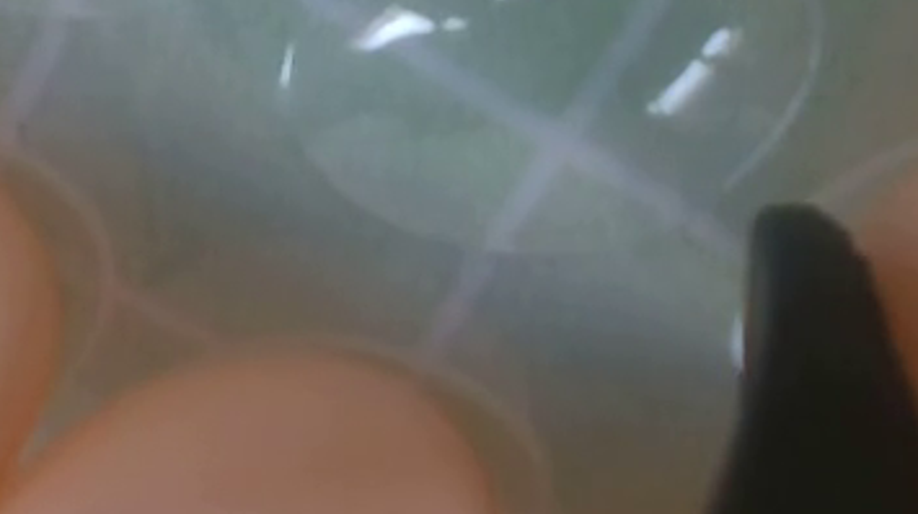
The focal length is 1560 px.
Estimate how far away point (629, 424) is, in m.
0.160
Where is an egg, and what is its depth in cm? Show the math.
Position in the image: (267, 492)
Edge pixels: (14, 492), (487, 492)
Size in the image = 487 − 14 = 473 px
Actual size ≈ 4.3 cm
Distance = focal length × actual size / size in the image = 1560 × 4.3 / 473 = 14.2 cm
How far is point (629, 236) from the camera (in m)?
0.153
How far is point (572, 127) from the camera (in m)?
0.151
